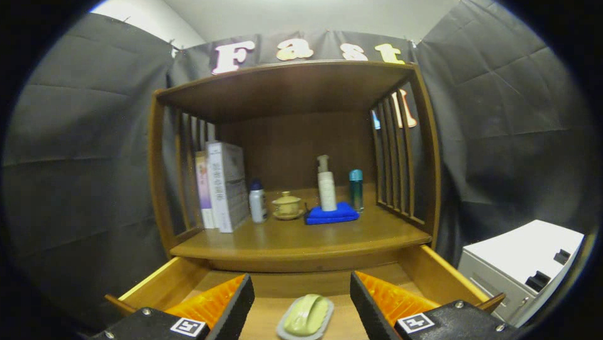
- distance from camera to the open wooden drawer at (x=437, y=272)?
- 24.5 cm.
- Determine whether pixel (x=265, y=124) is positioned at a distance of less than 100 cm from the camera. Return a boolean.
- True
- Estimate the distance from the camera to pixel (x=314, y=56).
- 116.3 cm.
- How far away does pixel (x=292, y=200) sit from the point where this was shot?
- 55.4 cm.
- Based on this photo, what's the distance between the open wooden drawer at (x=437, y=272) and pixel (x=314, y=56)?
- 139.6 cm.
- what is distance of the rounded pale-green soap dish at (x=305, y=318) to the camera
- 22.6 cm.
